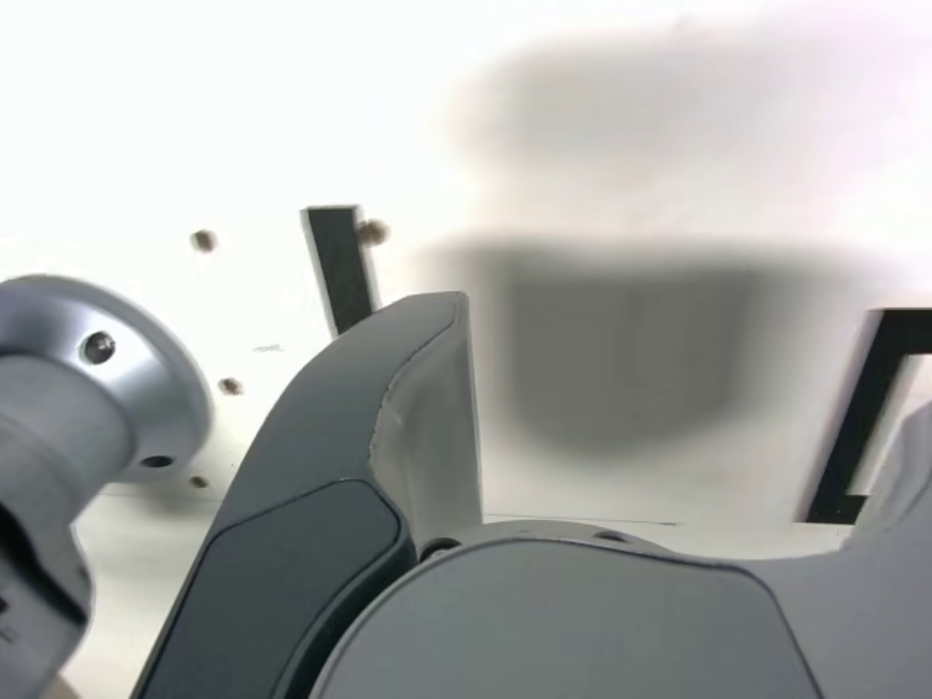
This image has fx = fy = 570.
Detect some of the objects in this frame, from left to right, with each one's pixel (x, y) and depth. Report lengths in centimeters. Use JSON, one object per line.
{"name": "black strip", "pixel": [331, 232], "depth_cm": 19.8}
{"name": "black strip", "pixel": [900, 334], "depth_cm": 19.2}

